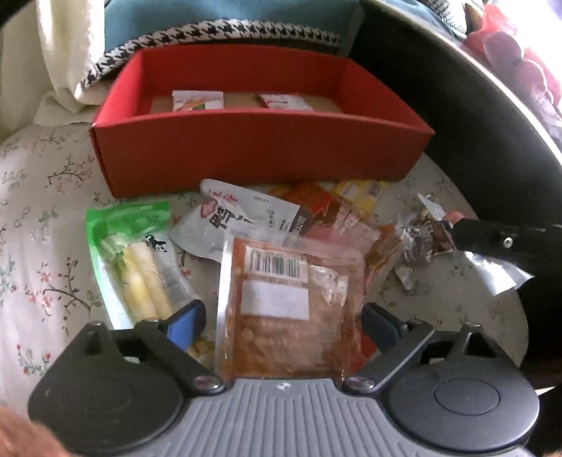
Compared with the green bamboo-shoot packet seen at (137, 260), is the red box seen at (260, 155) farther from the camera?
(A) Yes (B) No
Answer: A
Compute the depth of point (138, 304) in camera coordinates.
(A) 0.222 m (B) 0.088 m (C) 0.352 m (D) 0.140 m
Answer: D
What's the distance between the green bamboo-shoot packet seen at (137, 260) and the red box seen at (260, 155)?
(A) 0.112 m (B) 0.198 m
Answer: A
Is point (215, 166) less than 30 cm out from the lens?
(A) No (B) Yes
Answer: B
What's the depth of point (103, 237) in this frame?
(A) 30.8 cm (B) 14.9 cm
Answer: B
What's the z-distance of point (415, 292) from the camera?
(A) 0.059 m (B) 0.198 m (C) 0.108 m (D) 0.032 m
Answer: B
